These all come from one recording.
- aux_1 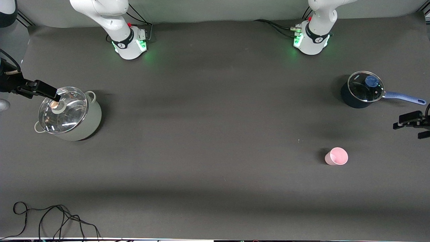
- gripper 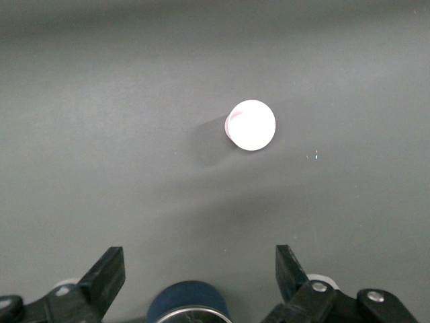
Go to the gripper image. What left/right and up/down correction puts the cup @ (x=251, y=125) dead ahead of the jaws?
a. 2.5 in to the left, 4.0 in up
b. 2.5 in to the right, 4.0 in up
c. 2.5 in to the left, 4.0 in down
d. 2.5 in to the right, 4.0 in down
b.

